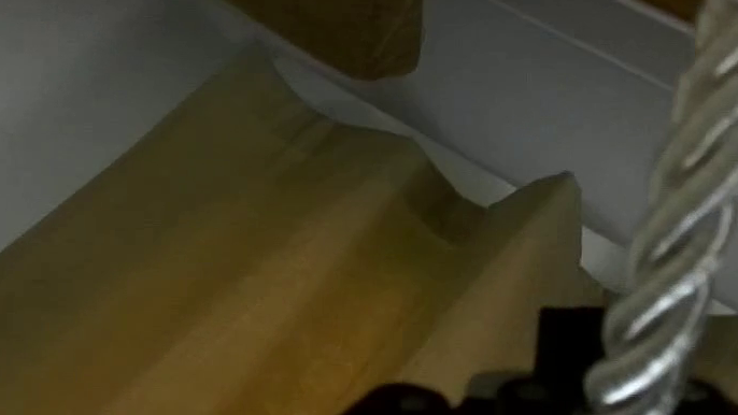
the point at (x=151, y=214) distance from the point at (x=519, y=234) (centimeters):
49.1
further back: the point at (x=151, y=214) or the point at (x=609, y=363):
point at (x=151, y=214)
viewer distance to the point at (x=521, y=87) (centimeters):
139.9
